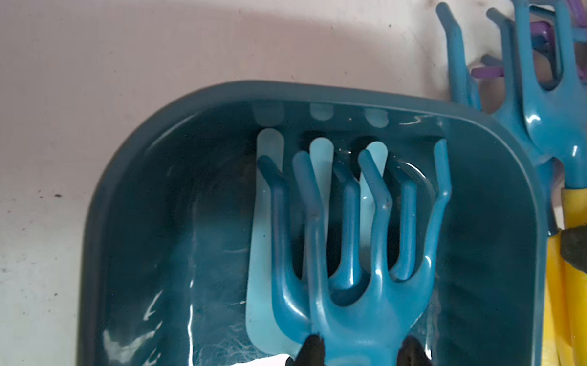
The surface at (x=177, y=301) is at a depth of 17.0cm.
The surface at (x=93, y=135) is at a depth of 16.6cm.
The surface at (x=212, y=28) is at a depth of 16.7cm.
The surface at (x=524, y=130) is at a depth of 14.8cm.
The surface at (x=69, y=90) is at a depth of 16.5cm.
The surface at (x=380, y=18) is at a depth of 17.2cm.
